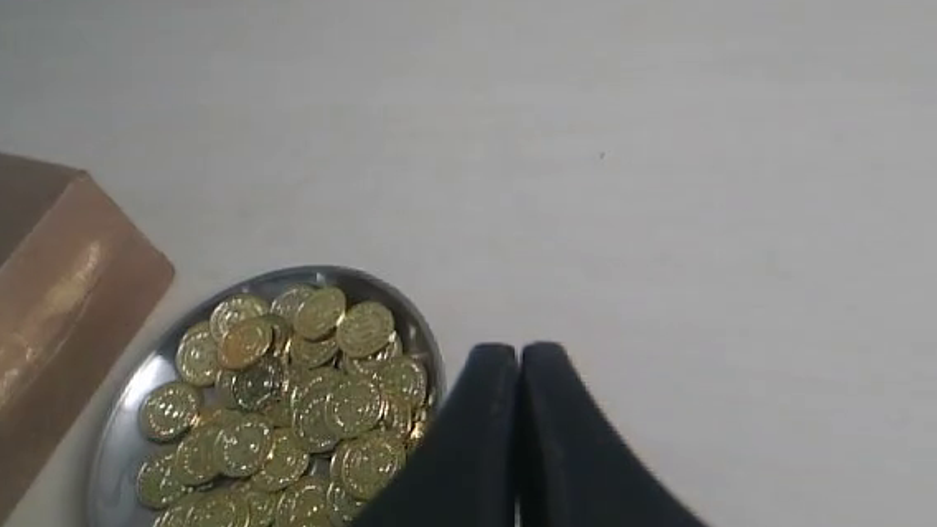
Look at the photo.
<question>Where does the box at x=55, y=311 sit laterally compared with the fingertips? Measure in centimetres. Leave out the unit. Count right as positive.</question>
<answer>-25.2</answer>
<question>Where does the plate at x=114, y=427 sit laterally compared with the fingertips? Measure in centimetres. Leave out the unit. Count right as positive.</question>
<answer>-21.9</answer>
<question>gripper pushed 10 cm where it points... still short of the box at x=55, y=311? (Y/N)</question>
<answer>Y</answer>
